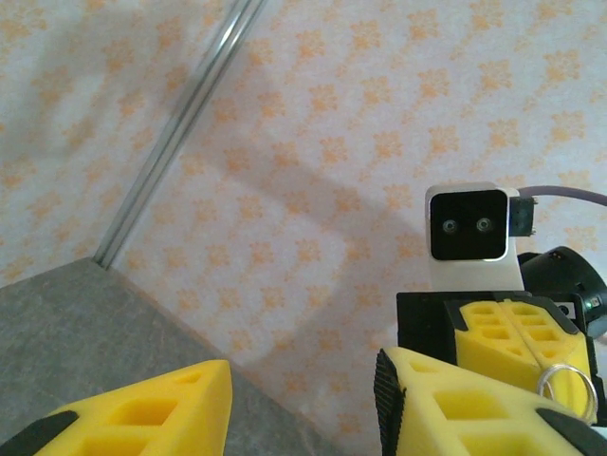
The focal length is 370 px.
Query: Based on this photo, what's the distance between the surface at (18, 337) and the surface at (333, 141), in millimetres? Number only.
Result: 582
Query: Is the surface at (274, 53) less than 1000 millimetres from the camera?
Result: yep
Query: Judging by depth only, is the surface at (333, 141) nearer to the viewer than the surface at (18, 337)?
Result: nope
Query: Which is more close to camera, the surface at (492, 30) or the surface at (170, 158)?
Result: surface at (492, 30)
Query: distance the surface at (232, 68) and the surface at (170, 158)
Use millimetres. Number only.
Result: 208
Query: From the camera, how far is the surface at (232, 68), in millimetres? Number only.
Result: 684
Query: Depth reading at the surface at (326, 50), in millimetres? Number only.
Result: 647
